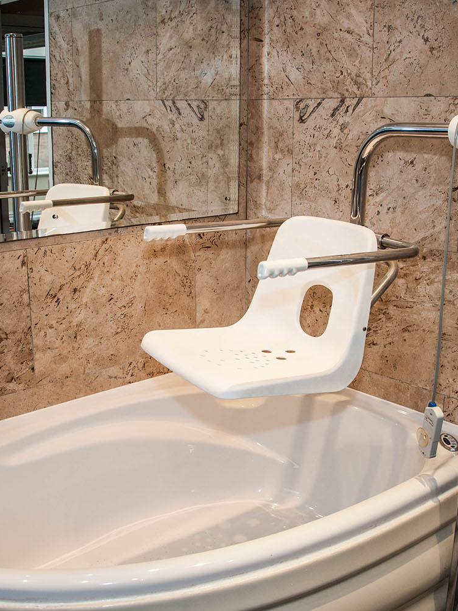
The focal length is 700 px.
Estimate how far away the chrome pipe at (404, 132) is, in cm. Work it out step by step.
Edge pixels: (445, 123), (351, 221)
True span ≈ 34.6 cm
Span in pixels = √((445 - 351)² + (221 - 123)²) = 136 px
Distance = focal length · true span / span in pixels = 700 · 34.6 / 136 = 178.1 cm
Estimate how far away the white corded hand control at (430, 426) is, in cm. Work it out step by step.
Edge pixels: (436, 404), (423, 456)
True span ≈ 11.4 cm
Span in pixels = √((436 - 423)² + (456 - 404)²) = 54 px
Distance = focal length · true span / span in pixels = 700 · 11.4 / 54 = 147.8 cm
